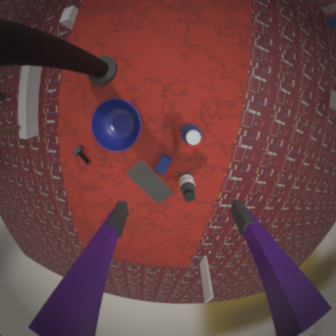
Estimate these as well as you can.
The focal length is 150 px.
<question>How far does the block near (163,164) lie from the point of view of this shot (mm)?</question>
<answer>417 millimeters</answer>
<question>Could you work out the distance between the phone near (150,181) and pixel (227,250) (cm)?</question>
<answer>203.7 centimeters</answer>
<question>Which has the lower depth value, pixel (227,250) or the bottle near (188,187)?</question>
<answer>the bottle near (188,187)</answer>
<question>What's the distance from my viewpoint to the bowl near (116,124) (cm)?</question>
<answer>38.8 centimeters</answer>
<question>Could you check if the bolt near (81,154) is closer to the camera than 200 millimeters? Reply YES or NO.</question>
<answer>NO</answer>
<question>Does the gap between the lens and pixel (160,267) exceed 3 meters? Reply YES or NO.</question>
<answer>NO</answer>
